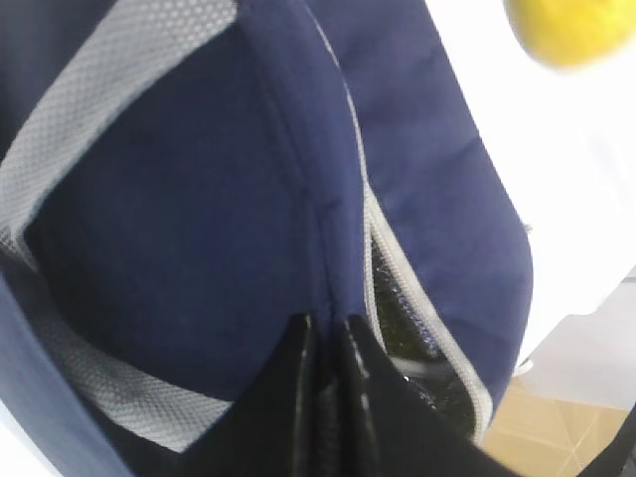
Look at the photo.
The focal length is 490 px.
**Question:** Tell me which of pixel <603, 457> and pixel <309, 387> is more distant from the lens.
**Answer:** That's pixel <603, 457>.

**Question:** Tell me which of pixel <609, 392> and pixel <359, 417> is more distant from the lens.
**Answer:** That's pixel <609, 392>.

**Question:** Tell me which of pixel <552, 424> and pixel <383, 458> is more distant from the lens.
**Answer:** That's pixel <552, 424>.

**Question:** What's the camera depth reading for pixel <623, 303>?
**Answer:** It's 107.8 cm away.

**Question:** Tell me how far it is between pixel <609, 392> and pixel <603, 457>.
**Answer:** Looks like 75.1 cm.

